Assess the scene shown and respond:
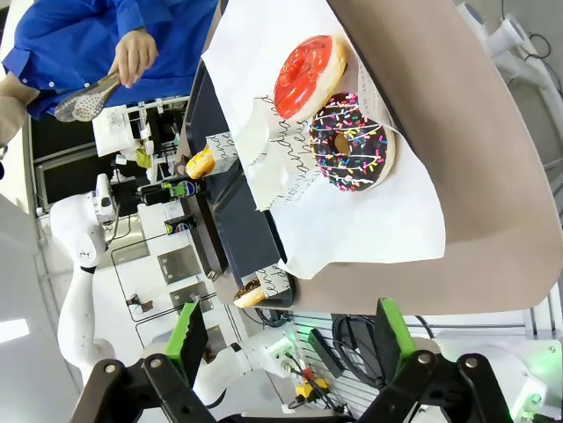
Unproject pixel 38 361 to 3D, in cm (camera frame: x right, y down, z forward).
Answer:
(-204.6, 120.5, 190.6)

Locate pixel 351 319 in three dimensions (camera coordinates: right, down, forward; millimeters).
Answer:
(157, 229, 685)

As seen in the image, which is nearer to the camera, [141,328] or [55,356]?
[55,356]

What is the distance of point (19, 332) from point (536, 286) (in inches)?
104.11

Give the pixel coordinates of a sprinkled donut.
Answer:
[352,146]

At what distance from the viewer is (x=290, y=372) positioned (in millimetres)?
962

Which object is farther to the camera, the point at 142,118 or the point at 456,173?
the point at 142,118

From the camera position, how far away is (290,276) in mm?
562

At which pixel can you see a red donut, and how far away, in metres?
(310, 74), 0.264 metres

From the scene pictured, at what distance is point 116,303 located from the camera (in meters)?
3.017

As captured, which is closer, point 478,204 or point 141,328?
point 478,204

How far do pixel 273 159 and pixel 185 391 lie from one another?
334 mm

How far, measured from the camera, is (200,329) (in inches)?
5.03

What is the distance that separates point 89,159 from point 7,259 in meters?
1.541

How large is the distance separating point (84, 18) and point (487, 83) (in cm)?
79.5

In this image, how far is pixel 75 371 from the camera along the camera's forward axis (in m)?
2.311

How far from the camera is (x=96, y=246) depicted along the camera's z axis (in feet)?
2.131

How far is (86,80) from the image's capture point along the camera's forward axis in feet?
2.066

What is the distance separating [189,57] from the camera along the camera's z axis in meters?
0.704
